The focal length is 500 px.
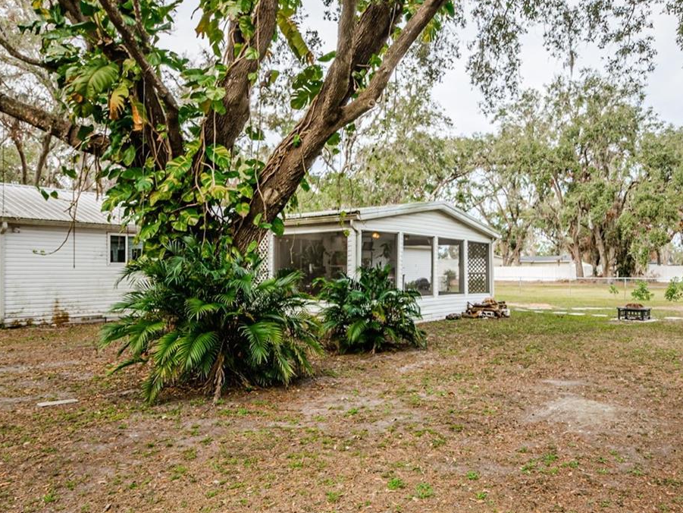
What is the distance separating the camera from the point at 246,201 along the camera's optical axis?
587cm

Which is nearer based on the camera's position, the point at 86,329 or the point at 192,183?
the point at 192,183

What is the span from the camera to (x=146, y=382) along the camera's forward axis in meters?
5.59

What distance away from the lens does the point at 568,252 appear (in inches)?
1262

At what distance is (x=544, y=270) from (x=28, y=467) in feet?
126

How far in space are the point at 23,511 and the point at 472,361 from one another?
561 cm

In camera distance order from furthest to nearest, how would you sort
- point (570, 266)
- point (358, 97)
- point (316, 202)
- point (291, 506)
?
point (570, 266)
point (316, 202)
point (358, 97)
point (291, 506)

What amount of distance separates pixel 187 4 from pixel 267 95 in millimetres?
2310

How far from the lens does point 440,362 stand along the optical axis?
24.0 feet

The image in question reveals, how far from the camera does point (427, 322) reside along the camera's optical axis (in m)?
12.3

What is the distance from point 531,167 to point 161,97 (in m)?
24.9

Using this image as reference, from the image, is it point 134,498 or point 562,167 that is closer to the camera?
point 134,498

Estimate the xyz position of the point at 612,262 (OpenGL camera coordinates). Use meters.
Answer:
(17.64, -0.41, -30.31)

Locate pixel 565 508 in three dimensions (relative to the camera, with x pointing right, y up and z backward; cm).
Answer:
(134, -150, -277)

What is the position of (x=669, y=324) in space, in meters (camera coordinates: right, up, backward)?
(7.93, -1.63, -11.06)

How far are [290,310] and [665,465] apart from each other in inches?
164

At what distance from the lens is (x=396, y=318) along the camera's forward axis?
334 inches

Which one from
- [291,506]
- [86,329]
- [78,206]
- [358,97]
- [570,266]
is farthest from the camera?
[570,266]

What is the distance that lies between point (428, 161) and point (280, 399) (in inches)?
686

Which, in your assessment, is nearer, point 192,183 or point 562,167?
point 192,183

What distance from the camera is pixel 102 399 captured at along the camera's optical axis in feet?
18.6

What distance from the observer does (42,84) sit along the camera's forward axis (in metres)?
14.8

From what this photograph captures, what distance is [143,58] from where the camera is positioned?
16.4ft
